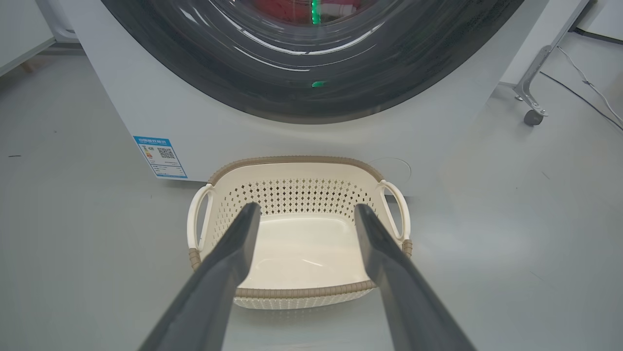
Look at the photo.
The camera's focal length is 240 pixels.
**Question:** Along the viewing direction, how far away is the surface at <346, 111>?
**Answer:** 0.319 metres

**Question:** Quick one: depth of the surface at <250, 168>?
**Answer:** 0.396 metres

**Question:** Give me the range from the camera to the surface at <518, 269>.
**Answer:** 0.470 metres

**Question:** What distance is the surface at <224, 210> from the camera at?
**Answer:** 0.395 metres

**Question:** Range to the surface at <494, 134>?
**Answer:** 0.791 metres

**Question:** What's the camera depth reading for the surface at <173, 293>?
**Answer:** 0.382 metres

**Question:** Tell me the distance between the camera and the surface at <155, 99>.
**Answer:** 0.359 metres

